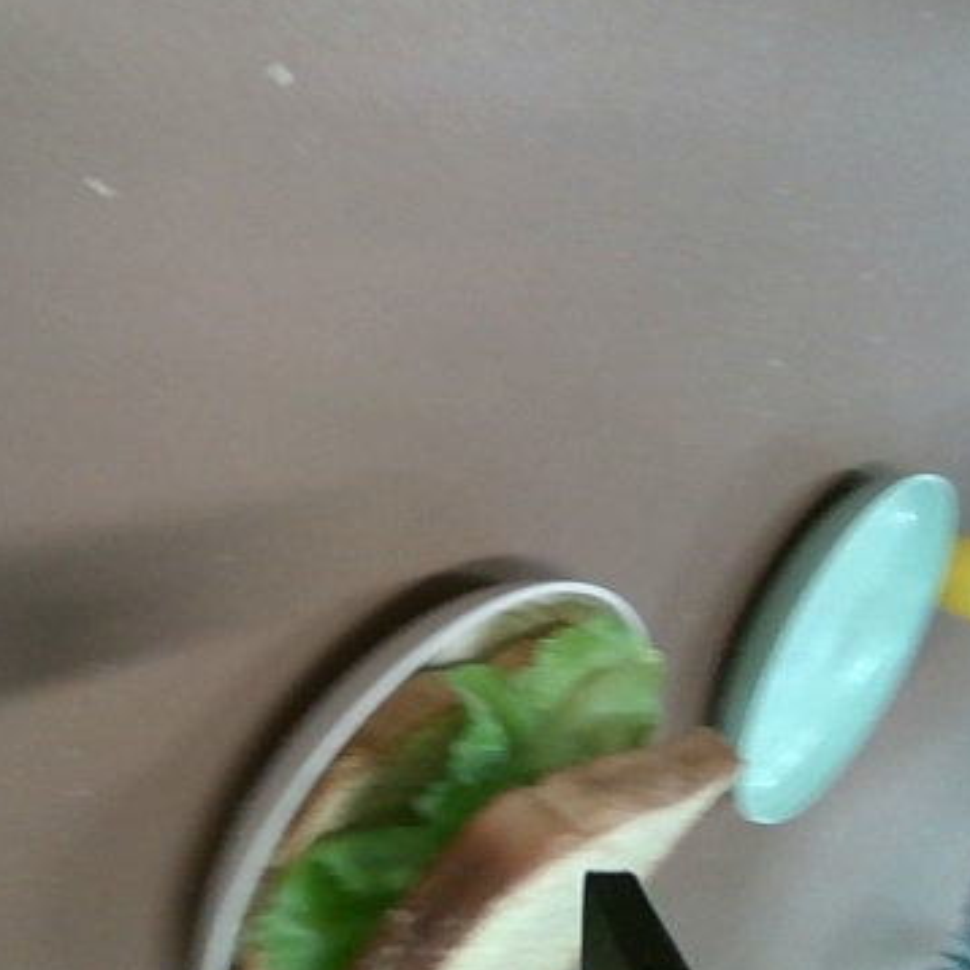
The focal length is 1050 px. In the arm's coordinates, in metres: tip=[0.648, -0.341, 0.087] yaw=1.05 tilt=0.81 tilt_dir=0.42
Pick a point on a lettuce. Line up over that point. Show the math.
Lettuce: pixel (583, 703)
Where the gripper would land: (9, 620)
Gap right in the image ≈ 0.165 m
Gap up in the image ≈ -0.096 m
Image right, in the arm's axes = (cos(yaw), sin(yaw)) = (cos(1.05), sin(1.05)) = (0.498, 0.867)
Image up, in the arm's axes = (-sin(yaw), cos(yaw)) = (-0.867, 0.498)
Move = gap right × image right + gap up × image up = 0.165 × (0.498, 0.867) + (-0.096) × (-0.867, 0.498) = (0.165, 0.095) m
Goal = tip + move = (0.648, -0.341) + (0.165, 0.095) = (0.813, -0.246) m
Length of the move = √(0.165² + 0.095²) = 0.190 m
Lined up to begin with (within 0.02 m)? 0.190 ≥ 0.02, so no
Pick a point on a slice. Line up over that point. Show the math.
Slice: pixel (480, 938)
Where the gripper would land: (9, 620)
Gap right in the image ≈ 0.066 m
Gap up in the image ≈ -0.082 m
Image right, in the arm's axes = (cos(yaw), sin(yaw)) = (cos(1.05), sin(1.05)) = (0.498, 0.867)
Image up, in the arm's axes = (-sin(yaw), cos(yaw)) = (-0.867, 0.498)
Move = gap right × image right + gap up × image up = 0.066 × (0.498, 0.867) + (-0.082) × (-0.867, 0.498) = (0.104, 0.016) m
Goal = tip + move = (0.648, -0.341) + (0.104, 0.016) = (0.752, -0.325) m
Length of the move = √(0.104² + 0.016²) = 0.105 m
Lined up to begin with (within 0.02 m)? 0.105 ≥ 0.02, so no
